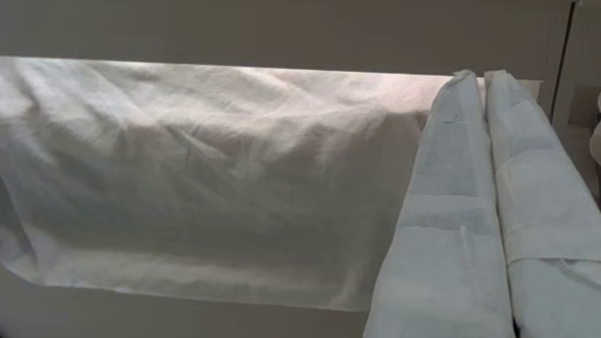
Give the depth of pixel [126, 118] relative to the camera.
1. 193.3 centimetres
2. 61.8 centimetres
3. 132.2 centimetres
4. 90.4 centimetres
4.
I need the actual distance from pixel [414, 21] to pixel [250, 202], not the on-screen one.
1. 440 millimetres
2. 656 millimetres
1.
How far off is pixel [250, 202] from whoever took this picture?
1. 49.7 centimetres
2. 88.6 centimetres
2.
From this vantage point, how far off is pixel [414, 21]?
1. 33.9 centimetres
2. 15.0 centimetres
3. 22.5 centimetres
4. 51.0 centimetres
4.
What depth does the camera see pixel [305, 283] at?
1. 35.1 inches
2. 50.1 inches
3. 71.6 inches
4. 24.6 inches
1.
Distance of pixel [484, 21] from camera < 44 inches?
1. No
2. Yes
2.
